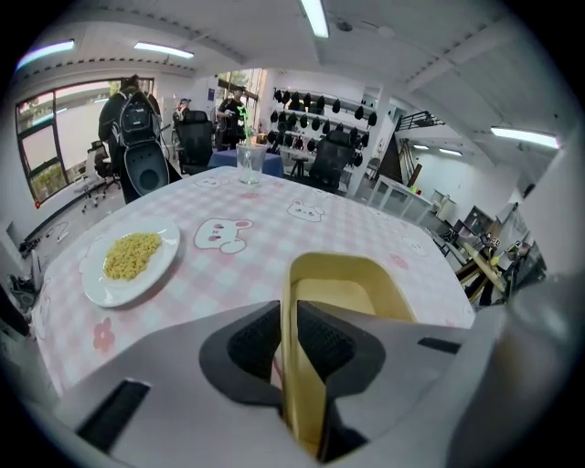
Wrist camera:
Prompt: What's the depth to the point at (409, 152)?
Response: 4.290 meters

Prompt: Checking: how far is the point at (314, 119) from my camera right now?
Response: 2.096 meters

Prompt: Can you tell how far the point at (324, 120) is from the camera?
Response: 2.107 meters

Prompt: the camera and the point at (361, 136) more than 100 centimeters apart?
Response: Yes

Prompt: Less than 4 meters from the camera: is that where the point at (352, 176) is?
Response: Yes

